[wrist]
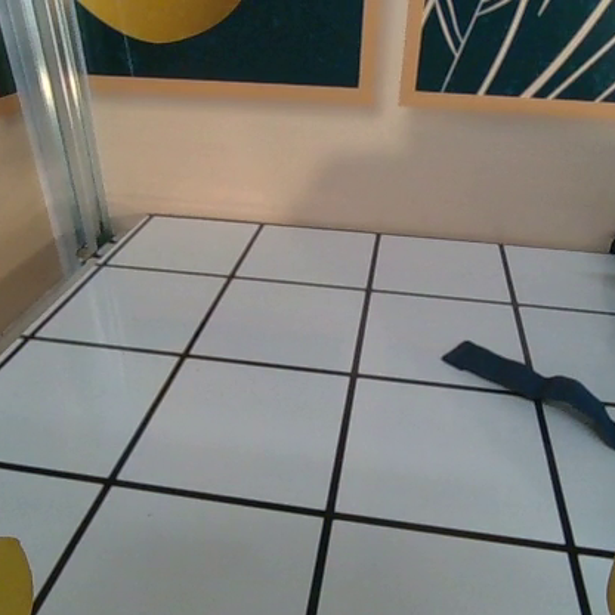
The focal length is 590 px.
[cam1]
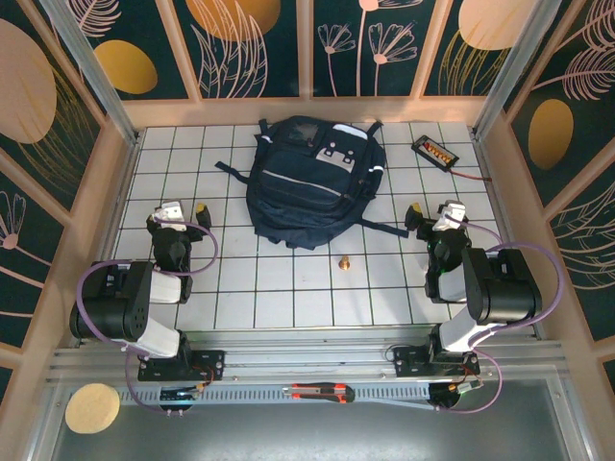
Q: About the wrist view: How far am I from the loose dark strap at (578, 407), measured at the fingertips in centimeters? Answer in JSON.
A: {"result_cm": 24.4}
